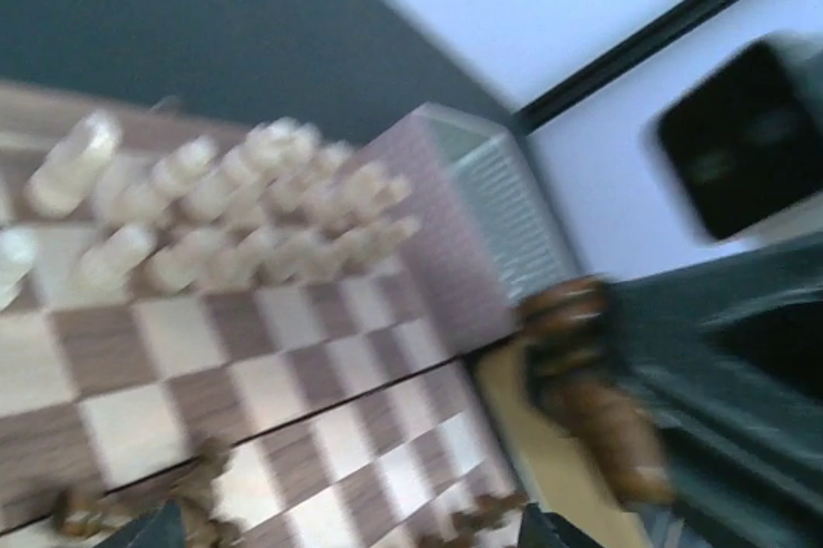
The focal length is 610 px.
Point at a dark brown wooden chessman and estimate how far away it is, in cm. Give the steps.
Position in the image: (561, 318)
Opposite edges: (554, 288), (628, 504)
Size in the image = √((628 - 554)² + (504 - 288)²) = 228 px
Actual size ≈ 3.6 cm
Depth = focal length · actual size / size in the image = 610 · 3.6 / 228 = 9.6 cm
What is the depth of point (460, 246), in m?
0.409
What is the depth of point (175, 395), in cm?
20.6
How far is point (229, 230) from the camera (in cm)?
26.2
